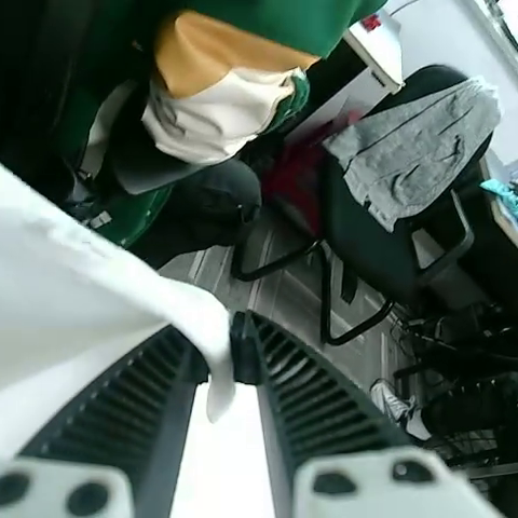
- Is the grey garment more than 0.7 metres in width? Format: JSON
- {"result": false}
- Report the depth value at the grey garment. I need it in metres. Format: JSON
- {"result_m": 1.73}
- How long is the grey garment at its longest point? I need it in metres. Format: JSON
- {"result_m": 0.55}
